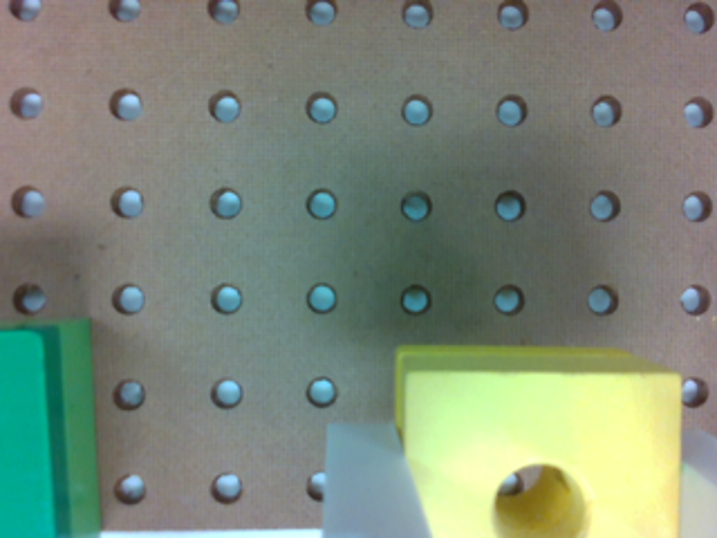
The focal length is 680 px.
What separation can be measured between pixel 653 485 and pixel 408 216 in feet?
0.298

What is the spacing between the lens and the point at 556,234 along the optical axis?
0.608 ft

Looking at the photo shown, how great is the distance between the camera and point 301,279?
18.3cm

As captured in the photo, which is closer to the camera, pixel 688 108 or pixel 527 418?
pixel 527 418

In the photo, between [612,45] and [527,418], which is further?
[612,45]

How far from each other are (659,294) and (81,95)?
0.162m

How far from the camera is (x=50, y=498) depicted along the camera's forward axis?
15.3cm

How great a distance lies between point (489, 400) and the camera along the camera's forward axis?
0.123m

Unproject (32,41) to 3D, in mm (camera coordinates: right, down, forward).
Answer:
(-84, -58, 178)

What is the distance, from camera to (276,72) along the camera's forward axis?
0.593 ft

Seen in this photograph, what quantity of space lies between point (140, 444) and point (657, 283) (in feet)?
0.475

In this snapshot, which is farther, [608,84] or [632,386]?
[608,84]

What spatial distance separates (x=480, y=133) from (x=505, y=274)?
38 millimetres

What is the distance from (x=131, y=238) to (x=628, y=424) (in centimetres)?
12.7

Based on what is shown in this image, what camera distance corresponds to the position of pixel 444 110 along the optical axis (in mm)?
183

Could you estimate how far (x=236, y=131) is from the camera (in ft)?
0.593

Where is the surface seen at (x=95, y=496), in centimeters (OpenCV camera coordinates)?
(-6.8, 5.9, 17.8)

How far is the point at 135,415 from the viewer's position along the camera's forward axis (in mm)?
182

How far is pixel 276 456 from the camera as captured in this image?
0.184 metres

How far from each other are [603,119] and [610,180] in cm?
1.7

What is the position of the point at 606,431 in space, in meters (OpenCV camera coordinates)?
(0.043, 0.029, 0.123)
